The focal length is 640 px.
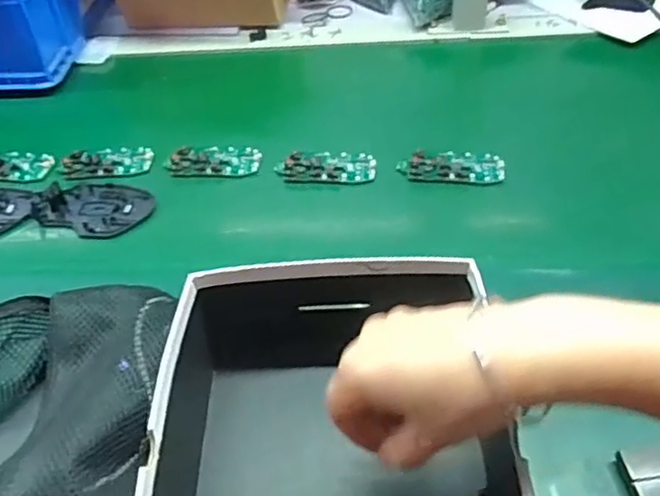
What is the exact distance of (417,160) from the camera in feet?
2.030

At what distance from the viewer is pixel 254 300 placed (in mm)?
471

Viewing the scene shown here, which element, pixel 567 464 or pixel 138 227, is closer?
pixel 567 464

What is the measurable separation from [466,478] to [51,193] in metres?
0.460

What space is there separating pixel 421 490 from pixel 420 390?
15.2 centimetres

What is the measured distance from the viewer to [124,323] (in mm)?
444

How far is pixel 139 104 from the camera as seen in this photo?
0.958m

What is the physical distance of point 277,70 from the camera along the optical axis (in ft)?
3.152

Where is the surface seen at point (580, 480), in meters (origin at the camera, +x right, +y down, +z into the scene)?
(0.153, 0.142, 0.404)

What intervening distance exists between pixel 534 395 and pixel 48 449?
275mm

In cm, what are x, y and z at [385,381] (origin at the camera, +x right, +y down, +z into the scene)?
(2.5, 6.1, 29.9)

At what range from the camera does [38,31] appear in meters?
0.730

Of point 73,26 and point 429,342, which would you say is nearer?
point 429,342

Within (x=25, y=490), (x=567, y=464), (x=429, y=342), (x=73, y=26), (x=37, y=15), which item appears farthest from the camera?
(x=73, y=26)

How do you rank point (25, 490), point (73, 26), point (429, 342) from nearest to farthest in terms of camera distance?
point (429, 342) < point (25, 490) < point (73, 26)

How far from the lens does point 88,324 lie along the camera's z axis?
1.455ft

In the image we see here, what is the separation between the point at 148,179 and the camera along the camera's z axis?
0.642 metres

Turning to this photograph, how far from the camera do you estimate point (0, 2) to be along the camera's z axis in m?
0.684

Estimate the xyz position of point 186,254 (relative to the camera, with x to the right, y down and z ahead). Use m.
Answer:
(-0.128, 0.006, 0.569)

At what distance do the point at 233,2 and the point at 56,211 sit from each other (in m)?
0.387

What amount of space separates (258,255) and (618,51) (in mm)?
517

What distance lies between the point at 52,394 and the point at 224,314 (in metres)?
0.126

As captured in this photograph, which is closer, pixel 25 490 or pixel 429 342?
pixel 429 342
